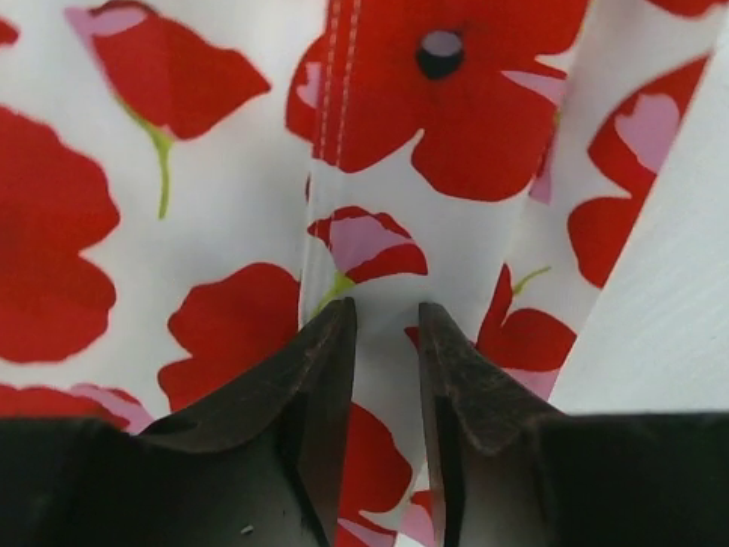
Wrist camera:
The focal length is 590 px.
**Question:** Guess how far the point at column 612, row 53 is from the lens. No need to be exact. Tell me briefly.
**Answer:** It's 5 inches away.

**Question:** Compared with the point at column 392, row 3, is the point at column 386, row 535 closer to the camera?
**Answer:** No.

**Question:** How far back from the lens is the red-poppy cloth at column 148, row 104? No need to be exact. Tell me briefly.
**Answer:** Depth: 5 inches.

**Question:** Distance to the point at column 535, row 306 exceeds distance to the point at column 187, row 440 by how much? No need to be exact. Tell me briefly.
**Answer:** Depth difference is 3 inches.

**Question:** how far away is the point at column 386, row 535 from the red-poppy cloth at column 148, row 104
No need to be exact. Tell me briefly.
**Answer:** Roughly 5 inches.

